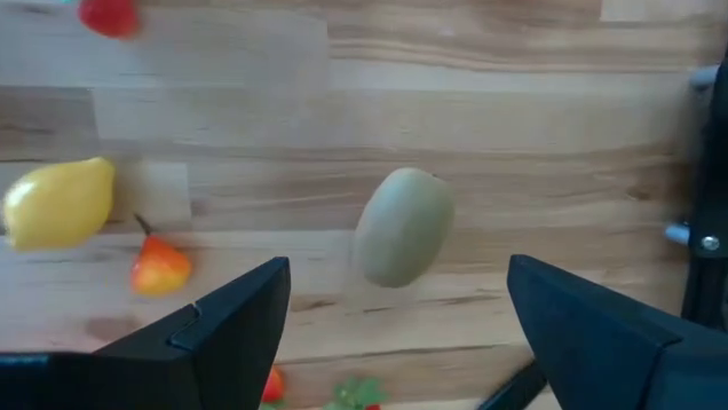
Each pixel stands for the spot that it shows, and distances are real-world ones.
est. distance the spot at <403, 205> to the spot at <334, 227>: 58 mm
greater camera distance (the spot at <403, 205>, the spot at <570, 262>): the spot at <570, 262>
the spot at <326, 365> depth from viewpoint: 261 mm
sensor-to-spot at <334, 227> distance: 243 mm
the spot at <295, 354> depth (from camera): 258 mm
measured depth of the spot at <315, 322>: 254 mm
